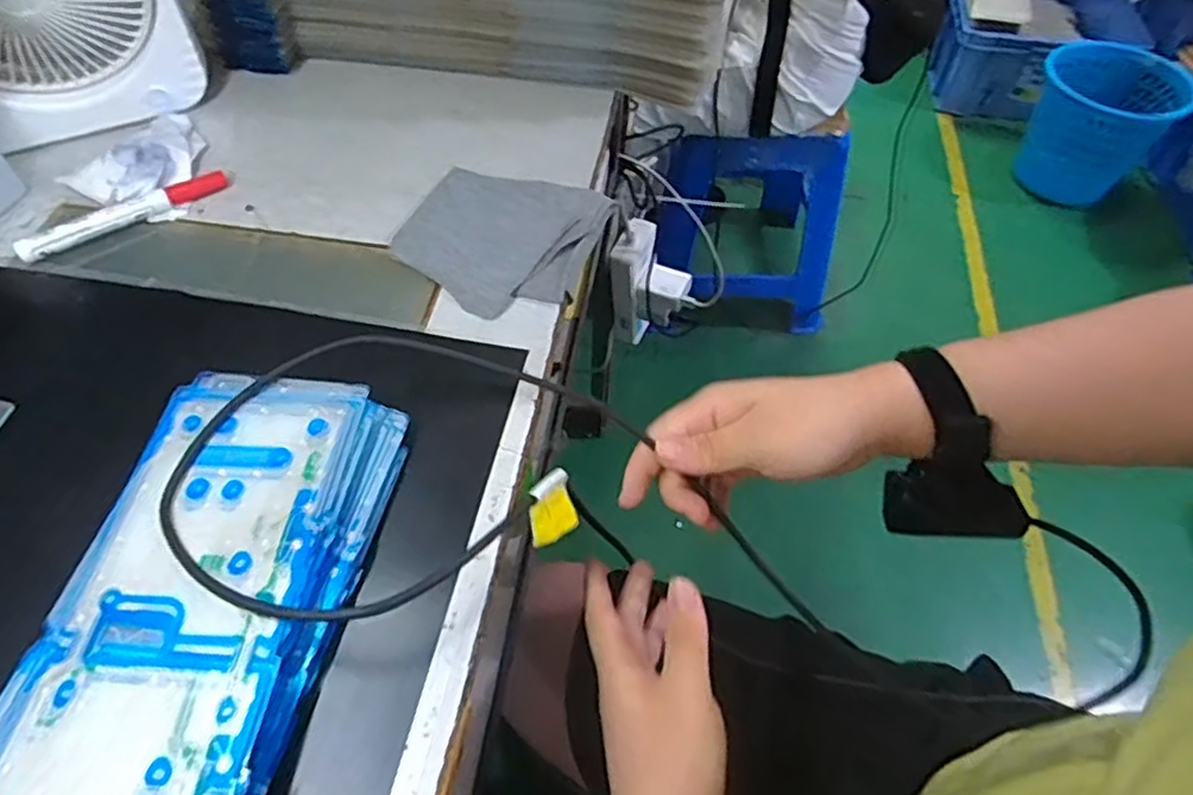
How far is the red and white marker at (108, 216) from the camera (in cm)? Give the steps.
Edges: (14, 255), (231, 178)
Physical size across the line of sight ≈ 16.3 cm
Size in pixels = √((231 - 14)² + (255 - 178)²) = 230 px
Focal length ≈ 730 px
Distance = focal length · physical size / size in pixels = 730 · 16.3 / 230 = 51.7 cm
